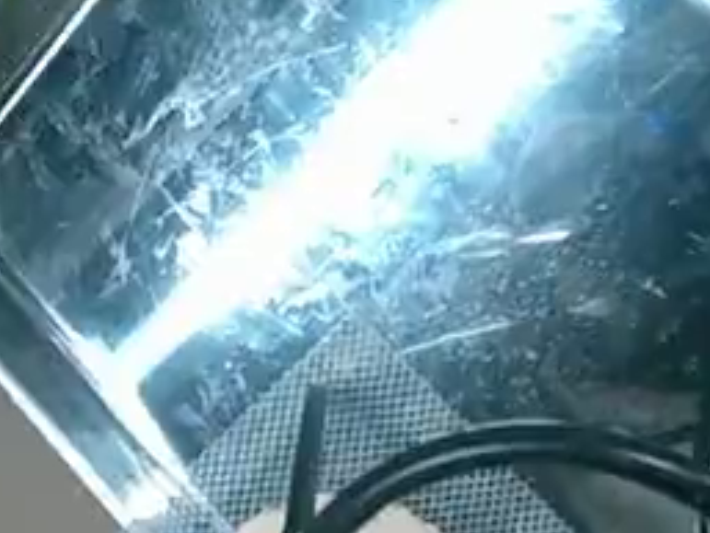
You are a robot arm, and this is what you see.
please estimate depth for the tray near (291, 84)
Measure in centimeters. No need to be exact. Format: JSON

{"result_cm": 27}

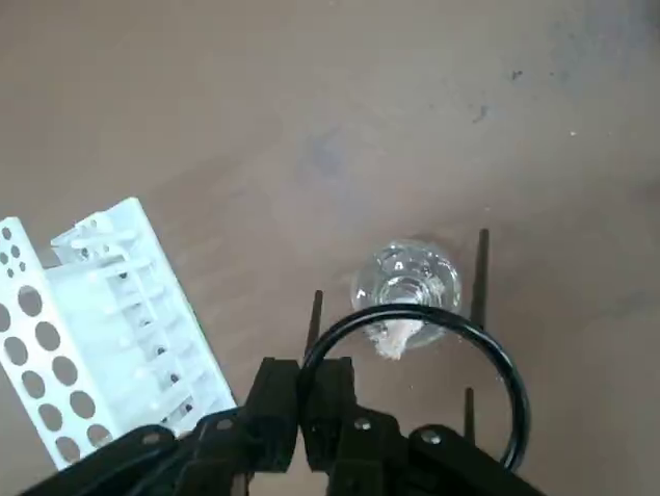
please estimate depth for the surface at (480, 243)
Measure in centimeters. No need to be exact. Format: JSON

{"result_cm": 31}

